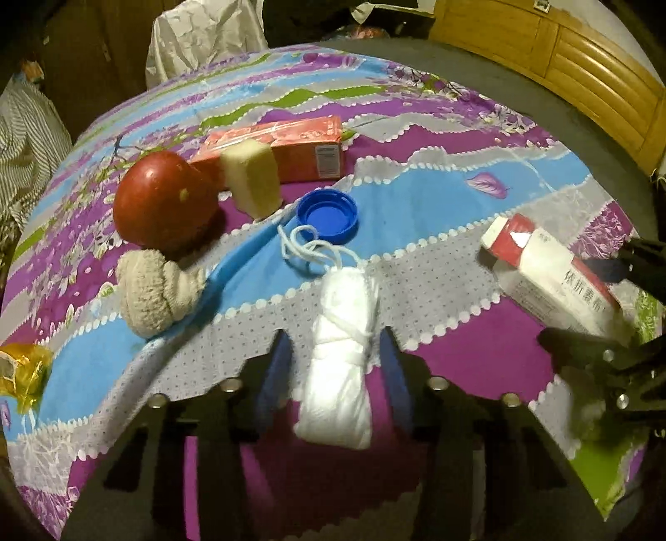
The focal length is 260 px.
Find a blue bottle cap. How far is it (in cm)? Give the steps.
Location: (328, 216)
Edge pixels: (298, 202), (358, 226)
Size in pixels = √((358 − 298)² + (226 − 202)²) = 65 px
Real size ≈ 4.2 cm
Depth = focal length × real size ÷ size in pixels = 260 × 4.2 ÷ 65 = 16.8 cm
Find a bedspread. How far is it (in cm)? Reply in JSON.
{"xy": [437, 199], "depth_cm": 17.4}
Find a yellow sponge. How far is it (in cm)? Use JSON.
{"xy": [253, 178], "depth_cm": 15.4}
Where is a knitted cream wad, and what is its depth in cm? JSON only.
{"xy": [154, 287], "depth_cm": 10.1}
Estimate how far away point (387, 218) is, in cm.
16.4
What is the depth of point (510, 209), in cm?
17.7
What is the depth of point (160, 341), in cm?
10.7
